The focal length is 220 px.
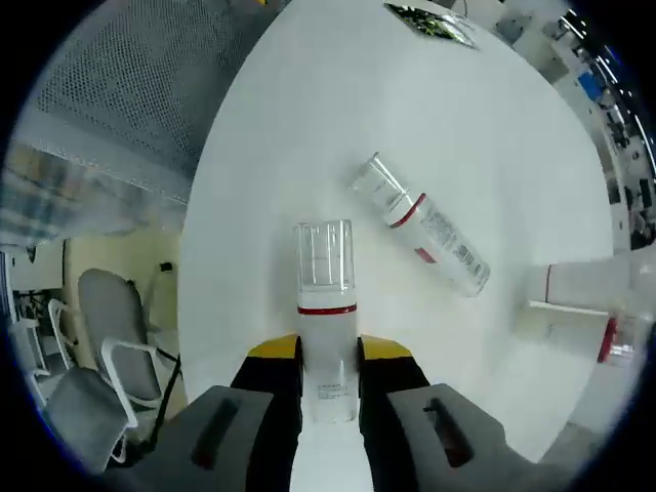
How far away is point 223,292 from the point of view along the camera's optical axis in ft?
0.45

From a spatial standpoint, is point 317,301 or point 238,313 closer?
point 317,301

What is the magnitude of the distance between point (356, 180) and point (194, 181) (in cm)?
12.2

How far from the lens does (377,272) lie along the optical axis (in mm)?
145

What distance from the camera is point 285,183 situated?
14.4 cm

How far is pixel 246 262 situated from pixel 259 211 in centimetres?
3.6

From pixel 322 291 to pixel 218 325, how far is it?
9.4cm

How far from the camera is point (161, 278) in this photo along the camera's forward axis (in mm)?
776

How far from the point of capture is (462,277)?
0.12m

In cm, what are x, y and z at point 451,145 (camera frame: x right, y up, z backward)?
(10.9, 8.7, -15.8)

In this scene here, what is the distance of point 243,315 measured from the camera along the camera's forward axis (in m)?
0.14

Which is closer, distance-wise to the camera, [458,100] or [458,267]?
[458,267]

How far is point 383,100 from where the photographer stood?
0.510 feet

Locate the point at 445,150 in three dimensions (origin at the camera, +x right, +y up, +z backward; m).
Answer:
(0.100, 0.080, -0.156)

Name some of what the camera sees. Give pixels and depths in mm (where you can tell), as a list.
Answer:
- clear-capped bottle (325, 309)
- white worktop (306, 154): 147 mm

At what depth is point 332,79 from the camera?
0.504 feet

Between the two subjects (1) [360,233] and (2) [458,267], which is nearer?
(2) [458,267]
